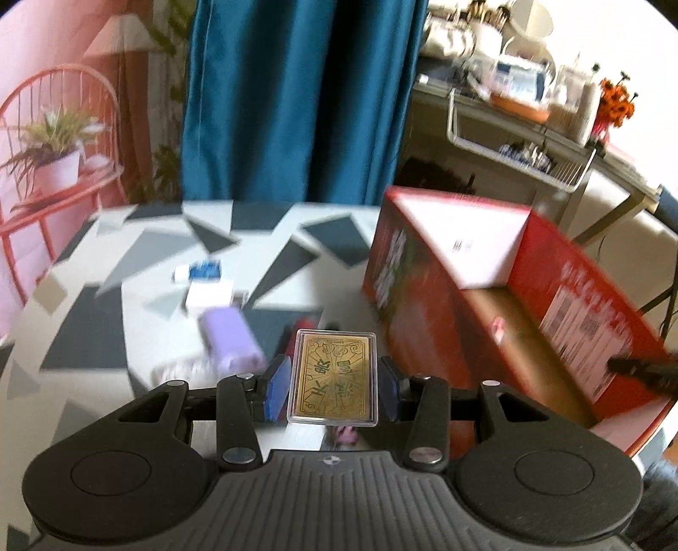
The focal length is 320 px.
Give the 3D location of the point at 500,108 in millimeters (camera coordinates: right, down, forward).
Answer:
(357, -384, 527)

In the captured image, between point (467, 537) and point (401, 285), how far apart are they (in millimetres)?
244

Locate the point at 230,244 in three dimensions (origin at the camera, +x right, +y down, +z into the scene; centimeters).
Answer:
(-14.1, -6.1, 41.9)

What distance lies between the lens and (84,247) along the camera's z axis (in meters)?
0.365

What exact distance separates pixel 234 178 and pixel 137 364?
376 millimetres

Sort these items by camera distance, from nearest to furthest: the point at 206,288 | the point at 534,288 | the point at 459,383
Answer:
1. the point at 459,383
2. the point at 206,288
3. the point at 534,288

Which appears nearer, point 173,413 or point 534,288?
point 173,413

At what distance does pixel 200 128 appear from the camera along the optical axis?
0.422 m

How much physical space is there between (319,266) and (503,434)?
1.163 feet

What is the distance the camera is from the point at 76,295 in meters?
0.291

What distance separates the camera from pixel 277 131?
0.454 m

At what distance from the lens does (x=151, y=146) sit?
2.636 ft

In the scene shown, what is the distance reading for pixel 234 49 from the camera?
0.344 meters

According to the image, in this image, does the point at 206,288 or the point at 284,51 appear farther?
the point at 284,51

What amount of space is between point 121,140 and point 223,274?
703 mm

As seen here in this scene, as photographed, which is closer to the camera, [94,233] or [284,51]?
[284,51]

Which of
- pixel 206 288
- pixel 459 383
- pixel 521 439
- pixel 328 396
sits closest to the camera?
pixel 521 439

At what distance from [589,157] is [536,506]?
2.438ft

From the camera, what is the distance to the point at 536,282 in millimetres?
350

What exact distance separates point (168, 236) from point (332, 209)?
281mm

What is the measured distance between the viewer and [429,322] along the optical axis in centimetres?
22.5

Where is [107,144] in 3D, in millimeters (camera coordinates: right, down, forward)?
(-628, -401, 646)

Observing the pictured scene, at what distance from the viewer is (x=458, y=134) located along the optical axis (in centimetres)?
62.4
